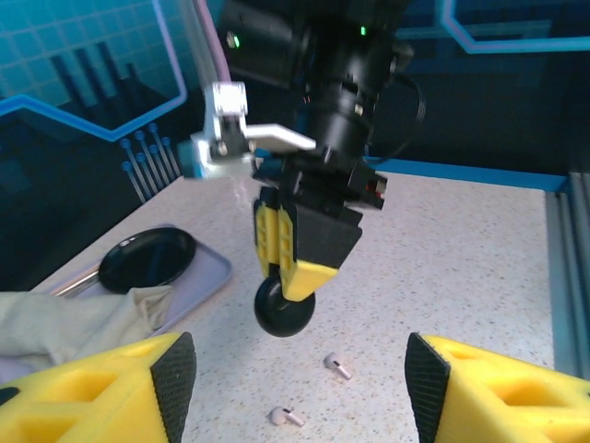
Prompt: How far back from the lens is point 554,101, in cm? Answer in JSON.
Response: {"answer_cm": 57}

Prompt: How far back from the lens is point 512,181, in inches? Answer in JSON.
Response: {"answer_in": 25}

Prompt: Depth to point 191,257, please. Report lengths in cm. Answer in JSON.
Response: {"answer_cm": 55}

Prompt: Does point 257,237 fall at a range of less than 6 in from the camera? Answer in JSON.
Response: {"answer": false}

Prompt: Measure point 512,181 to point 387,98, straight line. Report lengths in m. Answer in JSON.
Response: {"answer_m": 0.27}

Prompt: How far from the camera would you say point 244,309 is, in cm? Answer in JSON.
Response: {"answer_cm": 47}

